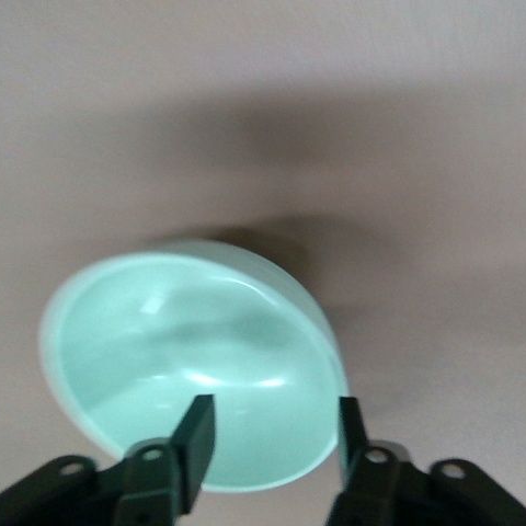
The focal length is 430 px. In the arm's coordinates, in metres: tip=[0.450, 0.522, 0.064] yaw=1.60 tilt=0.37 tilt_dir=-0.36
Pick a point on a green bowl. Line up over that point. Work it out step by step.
Green bowl: pixel (146, 331)
Going straight down, the gripper lands at: (298, 338)
Error right in the picture: about -0.080 m
Error up in the picture: about -0.002 m
Picture right, in the arm's axes = (cos(yaw), sin(yaw)) = (cos(1.60), sin(1.60)) = (-0.029, 1.000)
Picture up, in the arm's axes = (-sin(yaw), cos(yaw)) = (-1.000, -0.029)
Move = error right * picture right + error up * picture up = -0.080 * (-0.029, 1.000) + (-0.002) * (-1.000, -0.029) = (0.004, -0.080) m
Goal = tip + move = (0.450, 0.522) + (0.004, -0.080) = (0.454, 0.442) m
Length of the move = sqrt(0.004^2 + (-0.080)^2) = 0.080 m
Lined up before moving (within 0.02 m)? 0.080 >= 0.02, so no
